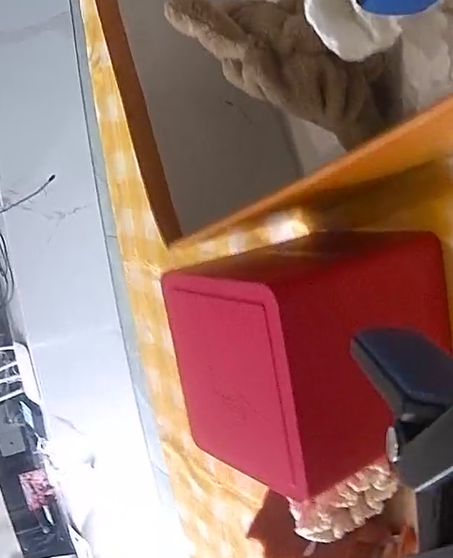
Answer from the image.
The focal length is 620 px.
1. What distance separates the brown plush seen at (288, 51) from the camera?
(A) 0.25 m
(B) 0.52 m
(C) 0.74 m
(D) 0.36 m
(A)
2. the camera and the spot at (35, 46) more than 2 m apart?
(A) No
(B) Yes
(A)
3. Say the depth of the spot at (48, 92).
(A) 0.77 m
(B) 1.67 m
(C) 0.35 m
(B)
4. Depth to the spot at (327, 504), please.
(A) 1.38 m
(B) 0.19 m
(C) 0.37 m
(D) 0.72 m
(C)
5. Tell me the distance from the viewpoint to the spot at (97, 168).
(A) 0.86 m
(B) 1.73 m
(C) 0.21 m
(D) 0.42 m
(B)
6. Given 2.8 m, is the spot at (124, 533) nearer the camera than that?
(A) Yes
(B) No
(A)
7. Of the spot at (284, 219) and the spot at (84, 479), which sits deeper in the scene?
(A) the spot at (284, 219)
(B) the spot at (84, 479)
(B)
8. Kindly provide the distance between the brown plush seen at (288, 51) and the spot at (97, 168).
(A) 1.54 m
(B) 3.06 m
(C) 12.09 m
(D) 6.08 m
(A)
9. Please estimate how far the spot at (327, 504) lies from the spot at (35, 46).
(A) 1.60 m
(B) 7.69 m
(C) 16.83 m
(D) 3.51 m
(A)
